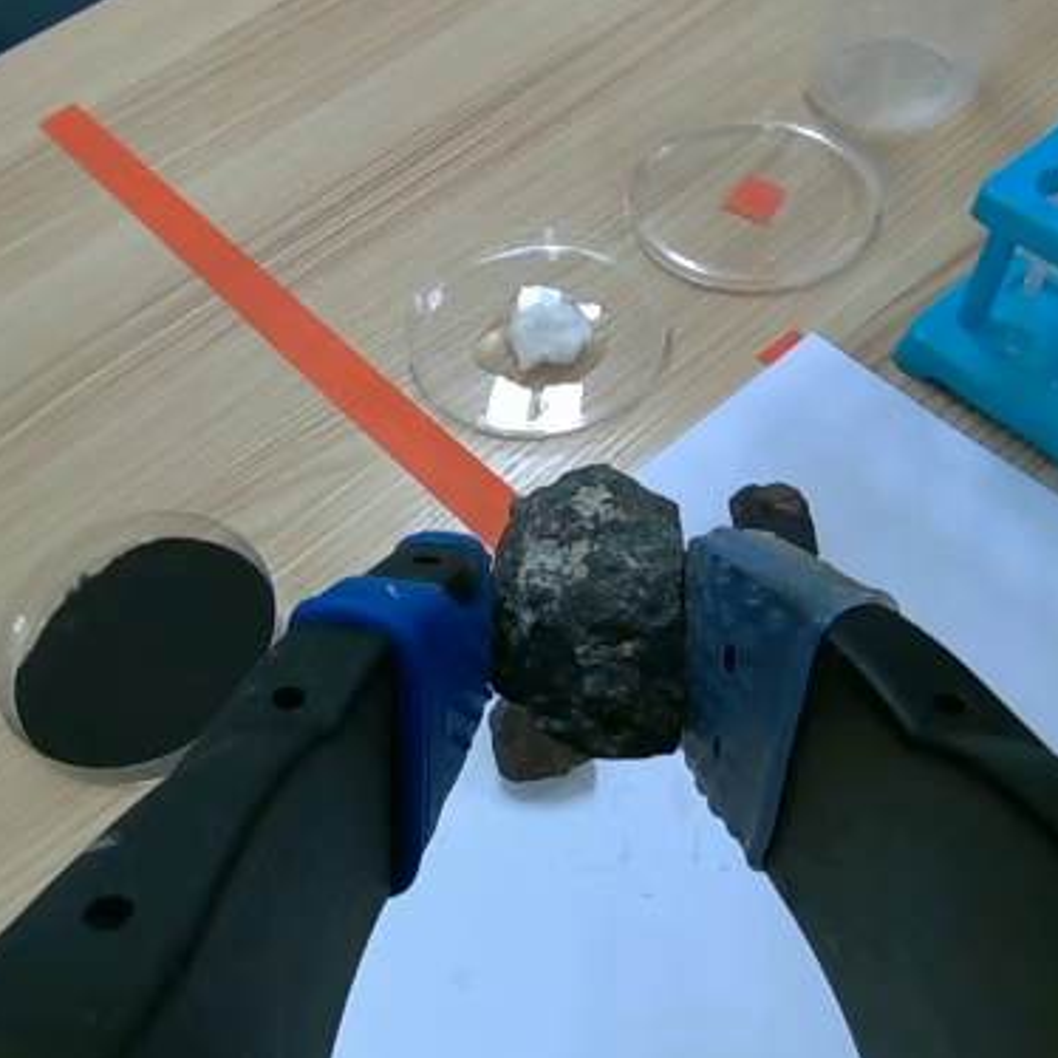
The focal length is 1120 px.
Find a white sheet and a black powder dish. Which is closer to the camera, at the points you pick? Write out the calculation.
White sheet: at (598, 1042), depth ≈ 27.1 cm
Black powder dish: at (145, 635), depth ≈ 34.3 cm
Compare the depths: 27.1 < 34.3
Answer: white sheet
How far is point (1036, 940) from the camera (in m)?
0.083
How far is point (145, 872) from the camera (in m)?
0.079
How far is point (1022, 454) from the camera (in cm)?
34.8
